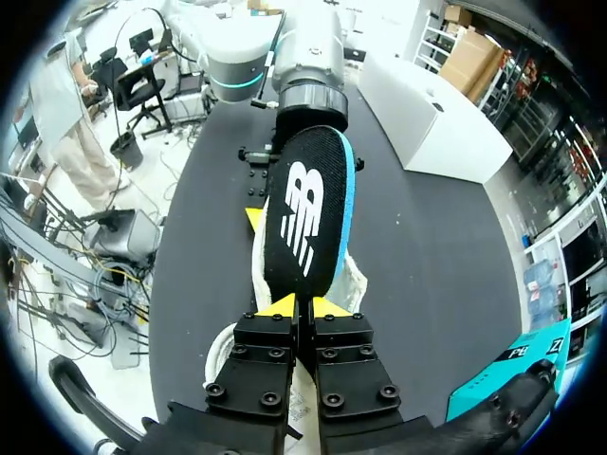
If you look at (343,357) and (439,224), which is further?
(439,224)

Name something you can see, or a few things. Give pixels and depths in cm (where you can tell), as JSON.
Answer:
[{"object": "insole", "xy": [308, 213], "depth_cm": 10.8}, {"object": "shoe", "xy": [353, 281]}]

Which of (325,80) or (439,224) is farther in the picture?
(439,224)

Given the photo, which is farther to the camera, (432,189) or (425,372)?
(432,189)

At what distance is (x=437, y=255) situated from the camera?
0.868 feet

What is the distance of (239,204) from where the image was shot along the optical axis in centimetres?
27.1

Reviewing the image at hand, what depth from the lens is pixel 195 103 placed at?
1297mm

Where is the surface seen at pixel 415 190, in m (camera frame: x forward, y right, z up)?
(0.325, 0.203, 0.061)

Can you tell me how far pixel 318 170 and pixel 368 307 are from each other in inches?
7.41

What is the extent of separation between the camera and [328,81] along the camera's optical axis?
19.6 centimetres

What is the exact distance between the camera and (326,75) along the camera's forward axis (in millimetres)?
190

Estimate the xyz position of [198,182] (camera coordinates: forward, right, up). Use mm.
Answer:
(283, -168, 65)

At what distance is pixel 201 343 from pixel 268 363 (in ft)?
0.583

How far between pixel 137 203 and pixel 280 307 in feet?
5.094

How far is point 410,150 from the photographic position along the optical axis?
0.317m

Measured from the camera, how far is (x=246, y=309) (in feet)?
0.675

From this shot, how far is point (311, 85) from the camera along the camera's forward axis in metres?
0.144

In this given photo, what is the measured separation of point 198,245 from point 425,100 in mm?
412
